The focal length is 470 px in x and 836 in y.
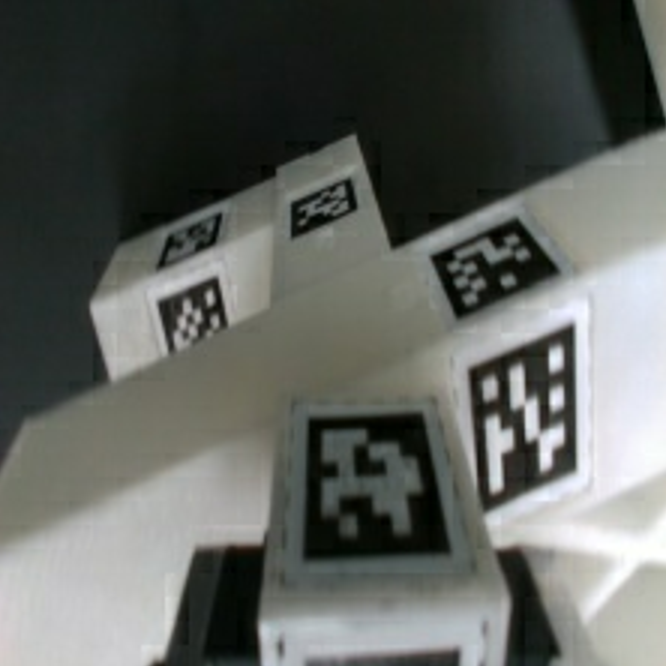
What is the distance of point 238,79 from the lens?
0.169 metres

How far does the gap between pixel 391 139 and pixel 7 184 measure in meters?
0.139

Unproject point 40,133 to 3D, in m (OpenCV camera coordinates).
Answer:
(-0.102, -0.039, 0.167)

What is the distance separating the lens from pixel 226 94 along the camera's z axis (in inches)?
6.67

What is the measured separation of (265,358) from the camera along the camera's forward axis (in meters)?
0.102

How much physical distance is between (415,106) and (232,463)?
0.118 meters

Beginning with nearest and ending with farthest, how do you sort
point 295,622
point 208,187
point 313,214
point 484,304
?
1. point 295,622
2. point 484,304
3. point 313,214
4. point 208,187

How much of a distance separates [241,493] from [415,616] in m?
0.043

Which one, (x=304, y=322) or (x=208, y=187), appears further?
(x=208, y=187)

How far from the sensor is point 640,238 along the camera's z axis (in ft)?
0.305

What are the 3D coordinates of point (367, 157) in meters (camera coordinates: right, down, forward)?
(0.013, -0.038, 0.180)

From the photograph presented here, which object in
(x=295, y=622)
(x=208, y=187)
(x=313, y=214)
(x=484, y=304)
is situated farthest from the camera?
(x=208, y=187)

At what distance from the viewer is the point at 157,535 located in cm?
9.1

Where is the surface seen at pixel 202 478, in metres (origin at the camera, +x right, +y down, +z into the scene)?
(-0.024, 0.015, 0.089)

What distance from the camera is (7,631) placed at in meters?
0.092

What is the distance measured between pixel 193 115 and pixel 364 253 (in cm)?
8.2

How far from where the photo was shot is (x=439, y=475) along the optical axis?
6.9 cm

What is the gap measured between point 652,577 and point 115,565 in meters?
0.129

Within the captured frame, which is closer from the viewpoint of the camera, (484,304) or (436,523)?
(436,523)

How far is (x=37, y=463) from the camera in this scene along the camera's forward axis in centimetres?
10.2

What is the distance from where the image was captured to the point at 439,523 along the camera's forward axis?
0.064 metres

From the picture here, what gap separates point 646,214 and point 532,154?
0.092 m
